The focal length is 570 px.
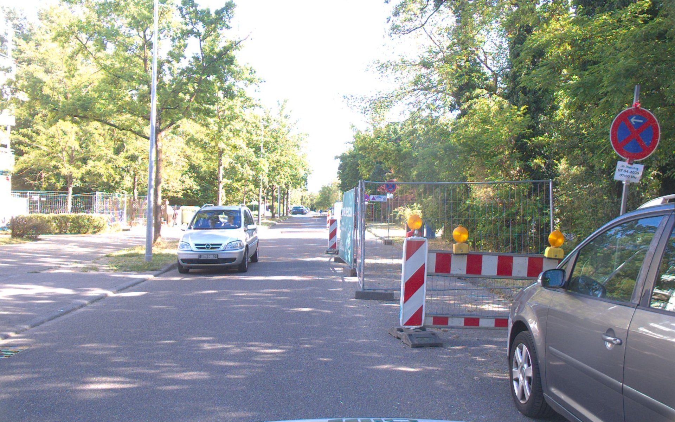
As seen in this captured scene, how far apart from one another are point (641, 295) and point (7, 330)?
7.25 meters

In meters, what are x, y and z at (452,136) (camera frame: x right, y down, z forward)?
(3.52, -2.17, 18.29)

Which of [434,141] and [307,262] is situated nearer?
[307,262]

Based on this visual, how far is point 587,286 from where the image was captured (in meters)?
3.72

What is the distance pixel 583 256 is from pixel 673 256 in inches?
37.2

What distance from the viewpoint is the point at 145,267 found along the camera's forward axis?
1442 cm

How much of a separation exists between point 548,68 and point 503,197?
711 cm

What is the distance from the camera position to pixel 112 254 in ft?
55.8

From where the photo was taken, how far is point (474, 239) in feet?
65.1

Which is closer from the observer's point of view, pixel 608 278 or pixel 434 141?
pixel 608 278

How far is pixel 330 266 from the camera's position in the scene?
1552 centimetres

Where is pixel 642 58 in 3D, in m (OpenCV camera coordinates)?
(4.01, -1.90, 7.59)

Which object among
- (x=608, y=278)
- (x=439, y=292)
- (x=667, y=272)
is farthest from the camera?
(x=439, y=292)

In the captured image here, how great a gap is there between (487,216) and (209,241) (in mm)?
7261

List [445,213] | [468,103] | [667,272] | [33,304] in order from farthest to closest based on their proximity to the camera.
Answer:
[445,213]
[468,103]
[33,304]
[667,272]

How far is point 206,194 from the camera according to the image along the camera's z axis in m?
65.7

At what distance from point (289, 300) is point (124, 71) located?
1354 cm

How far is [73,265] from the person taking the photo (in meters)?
14.2

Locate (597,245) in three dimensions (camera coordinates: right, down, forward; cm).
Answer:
(166, 24, 370)

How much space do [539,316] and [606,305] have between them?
731 mm

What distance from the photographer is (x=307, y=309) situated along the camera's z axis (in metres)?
8.73

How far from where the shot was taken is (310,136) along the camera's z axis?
7901 cm

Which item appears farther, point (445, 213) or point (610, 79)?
point (445, 213)
